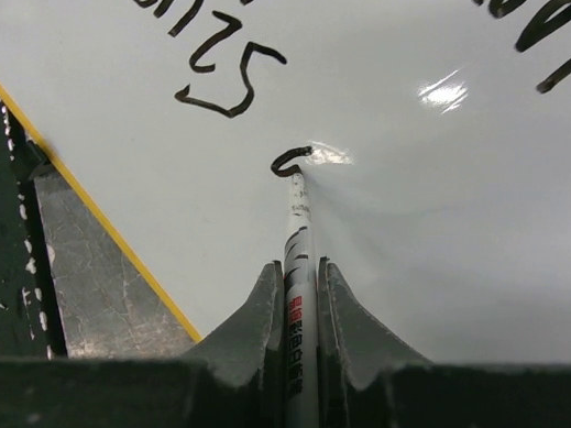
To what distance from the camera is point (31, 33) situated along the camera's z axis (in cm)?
23.7

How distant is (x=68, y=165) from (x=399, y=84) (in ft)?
0.626

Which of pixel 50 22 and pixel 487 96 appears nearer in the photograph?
pixel 487 96

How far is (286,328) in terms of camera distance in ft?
0.312

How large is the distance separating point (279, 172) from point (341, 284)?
85 mm

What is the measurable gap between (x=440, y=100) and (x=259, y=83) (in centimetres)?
6.9

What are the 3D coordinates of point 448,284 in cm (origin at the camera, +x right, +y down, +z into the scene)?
(6.2, 2.7, 17.6)

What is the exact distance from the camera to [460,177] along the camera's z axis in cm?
15.7

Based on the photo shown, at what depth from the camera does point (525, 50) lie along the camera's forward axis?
5.26 inches

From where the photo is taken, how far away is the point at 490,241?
0.527ft

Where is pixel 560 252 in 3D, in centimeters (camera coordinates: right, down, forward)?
(9.0, 1.3, 15.0)

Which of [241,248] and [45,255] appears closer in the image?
[241,248]

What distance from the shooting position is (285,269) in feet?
0.455

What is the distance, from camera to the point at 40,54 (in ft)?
0.788

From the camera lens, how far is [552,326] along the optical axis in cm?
16.0

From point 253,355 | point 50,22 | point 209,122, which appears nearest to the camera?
point 253,355

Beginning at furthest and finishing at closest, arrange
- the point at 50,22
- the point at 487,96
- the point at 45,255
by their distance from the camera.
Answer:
the point at 45,255, the point at 50,22, the point at 487,96

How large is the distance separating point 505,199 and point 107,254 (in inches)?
9.08

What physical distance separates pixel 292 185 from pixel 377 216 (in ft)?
0.115

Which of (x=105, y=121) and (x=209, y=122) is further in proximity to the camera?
(x=105, y=121)

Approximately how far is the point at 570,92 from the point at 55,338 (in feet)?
0.963

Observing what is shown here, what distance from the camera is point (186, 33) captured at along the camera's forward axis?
19.2 centimetres

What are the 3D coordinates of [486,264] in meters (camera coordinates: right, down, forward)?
(0.072, 0.018, 0.164)
